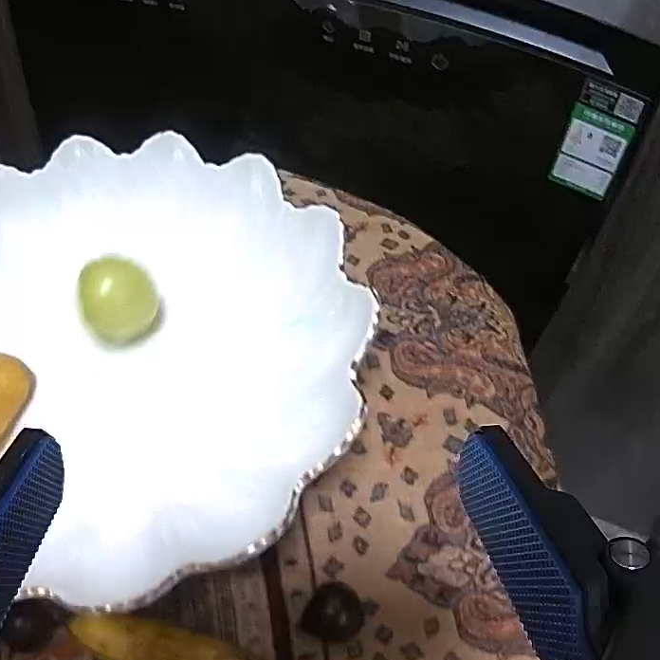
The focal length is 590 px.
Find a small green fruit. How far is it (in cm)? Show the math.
Pixel: (116, 300)
Edges: (103, 256), (133, 345)
Apparent size = √((133 - 103)² + (345 - 256)²) = 94 px
True size ≈ 5.2 cm
Depth = focal length × true size / apparent size = 590 × 5.2 / 94 = 32.6 cm
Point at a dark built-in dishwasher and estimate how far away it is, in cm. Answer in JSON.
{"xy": [345, 67], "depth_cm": 40.8}
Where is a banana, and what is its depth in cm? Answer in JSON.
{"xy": [176, 654], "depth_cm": 20.6}
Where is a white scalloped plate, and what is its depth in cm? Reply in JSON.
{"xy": [251, 455], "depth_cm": 28.3}
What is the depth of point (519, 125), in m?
0.366
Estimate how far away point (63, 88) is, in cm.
58.2
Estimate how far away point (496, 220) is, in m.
0.431
